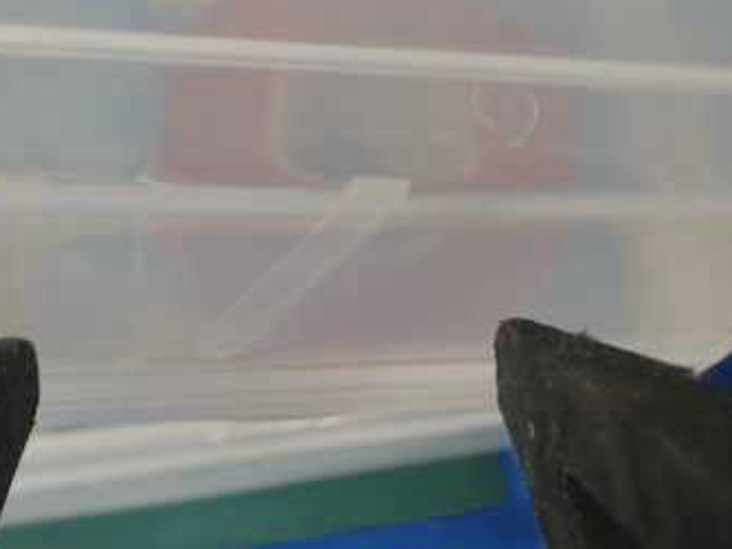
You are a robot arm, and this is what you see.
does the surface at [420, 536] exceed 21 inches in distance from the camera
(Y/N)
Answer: N
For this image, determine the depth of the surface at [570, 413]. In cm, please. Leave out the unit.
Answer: 12.9
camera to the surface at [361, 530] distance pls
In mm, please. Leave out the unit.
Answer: 315
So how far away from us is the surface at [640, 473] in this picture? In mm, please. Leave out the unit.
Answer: 111
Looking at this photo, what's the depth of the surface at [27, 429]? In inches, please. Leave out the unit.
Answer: 6.0
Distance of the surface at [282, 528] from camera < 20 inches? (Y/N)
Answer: Y
